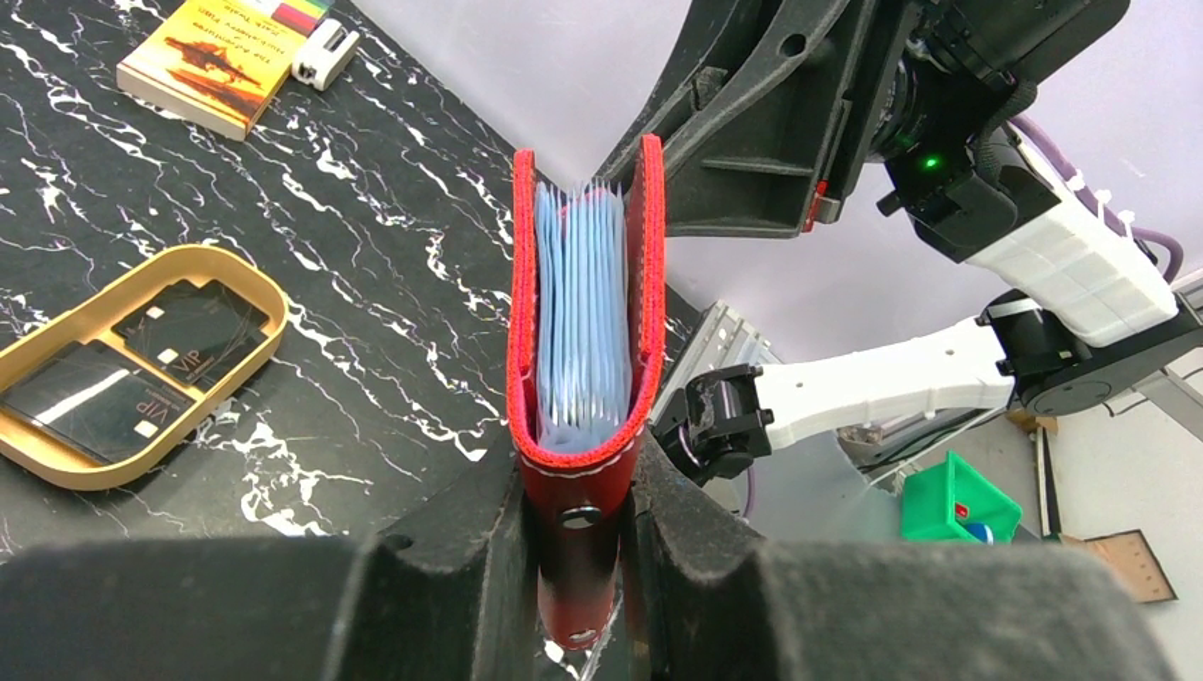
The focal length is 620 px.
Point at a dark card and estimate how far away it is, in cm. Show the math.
Pixel: (90, 397)
Opposite edges: (41, 367), (154, 438)
Span in the image = √((154 − 41)² + (438 − 367)²) = 133 px
Real span ≈ 8.1 cm
Depth = focal length × real span ÷ span in the image = 620 × 8.1 ÷ 133 = 37.8 cm
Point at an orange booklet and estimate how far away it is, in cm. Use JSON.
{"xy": [206, 70], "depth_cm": 58.1}
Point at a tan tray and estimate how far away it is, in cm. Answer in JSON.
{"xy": [197, 263], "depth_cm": 47.5}
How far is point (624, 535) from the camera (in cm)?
10.7
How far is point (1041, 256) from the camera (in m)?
0.362
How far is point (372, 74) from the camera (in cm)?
73.1
